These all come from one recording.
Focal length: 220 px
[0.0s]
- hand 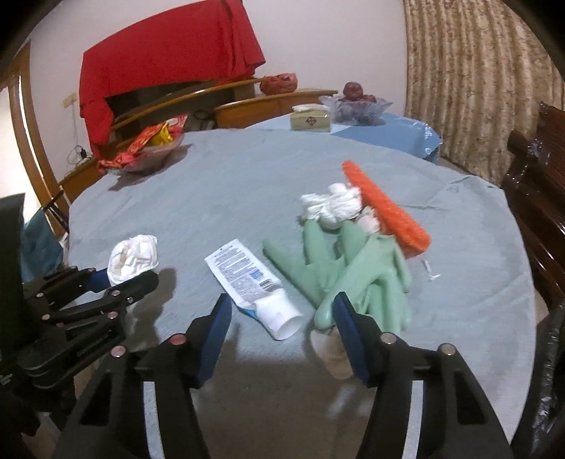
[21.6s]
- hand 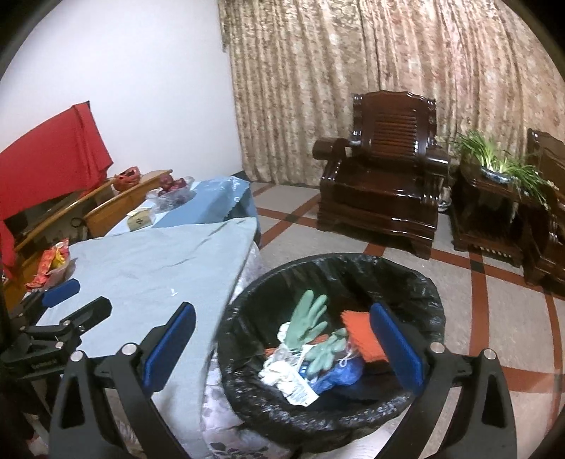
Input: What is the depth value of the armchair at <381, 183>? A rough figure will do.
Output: 123 cm.
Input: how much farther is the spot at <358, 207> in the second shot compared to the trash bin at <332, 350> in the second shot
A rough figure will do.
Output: 94 cm.
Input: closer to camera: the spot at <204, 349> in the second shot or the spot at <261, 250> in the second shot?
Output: The spot at <204, 349> in the second shot.
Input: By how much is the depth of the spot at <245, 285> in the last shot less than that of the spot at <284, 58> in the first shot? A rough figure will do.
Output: 81 cm.
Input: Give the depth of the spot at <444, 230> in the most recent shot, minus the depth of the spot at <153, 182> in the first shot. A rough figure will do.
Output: 86 cm.
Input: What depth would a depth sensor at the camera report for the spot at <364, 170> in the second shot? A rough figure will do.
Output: 155 cm.
